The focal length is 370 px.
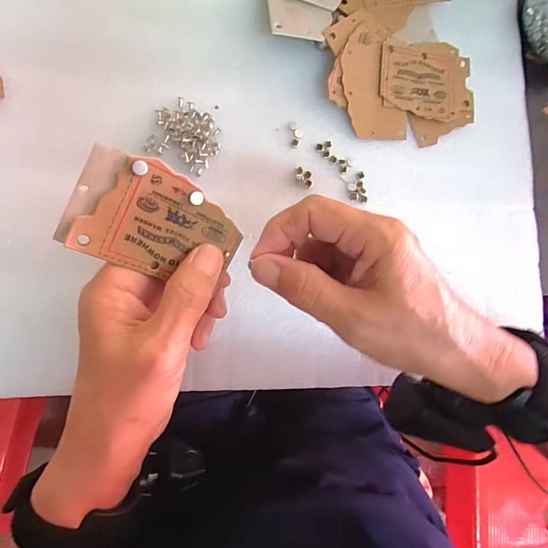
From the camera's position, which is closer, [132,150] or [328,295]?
[328,295]

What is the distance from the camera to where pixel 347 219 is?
0.596 ft

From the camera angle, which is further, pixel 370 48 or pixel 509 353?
pixel 370 48

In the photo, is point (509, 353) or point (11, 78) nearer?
point (509, 353)

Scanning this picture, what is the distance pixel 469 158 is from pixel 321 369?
212 millimetres

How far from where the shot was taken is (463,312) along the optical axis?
7.16 inches

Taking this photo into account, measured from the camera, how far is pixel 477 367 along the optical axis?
0.178 m

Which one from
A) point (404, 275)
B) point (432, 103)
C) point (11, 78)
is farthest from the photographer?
point (432, 103)

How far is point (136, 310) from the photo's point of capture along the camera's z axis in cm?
18.8

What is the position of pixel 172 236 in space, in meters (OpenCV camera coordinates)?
(-0.054, -0.020, 0.195)

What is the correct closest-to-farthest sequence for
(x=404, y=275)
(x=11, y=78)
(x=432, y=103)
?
(x=404, y=275), (x=11, y=78), (x=432, y=103)

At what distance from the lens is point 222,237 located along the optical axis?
20.3cm

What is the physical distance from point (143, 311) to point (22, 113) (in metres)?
0.181

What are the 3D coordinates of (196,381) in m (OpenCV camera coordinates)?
(-0.054, 0.076, 0.259)

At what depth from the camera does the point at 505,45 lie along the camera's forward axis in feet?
1.062

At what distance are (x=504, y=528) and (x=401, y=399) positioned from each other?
539mm

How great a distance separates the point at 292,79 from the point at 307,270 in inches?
7.07

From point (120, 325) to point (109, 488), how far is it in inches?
3.36

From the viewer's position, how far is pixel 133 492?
22.1 centimetres

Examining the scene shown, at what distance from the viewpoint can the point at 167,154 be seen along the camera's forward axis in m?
0.266

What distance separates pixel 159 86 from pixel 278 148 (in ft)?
0.322

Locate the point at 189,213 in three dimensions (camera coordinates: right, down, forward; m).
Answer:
(-0.044, -0.032, 0.194)

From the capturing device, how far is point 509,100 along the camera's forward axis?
1.025ft
